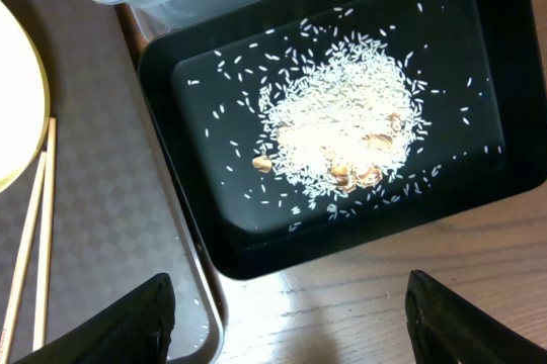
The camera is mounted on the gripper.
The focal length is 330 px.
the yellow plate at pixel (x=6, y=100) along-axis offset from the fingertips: 7.4 in.
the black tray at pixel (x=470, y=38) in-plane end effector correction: 5.9 in to the right, 2.6 in up.
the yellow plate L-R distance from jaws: 8.7 in to the left.
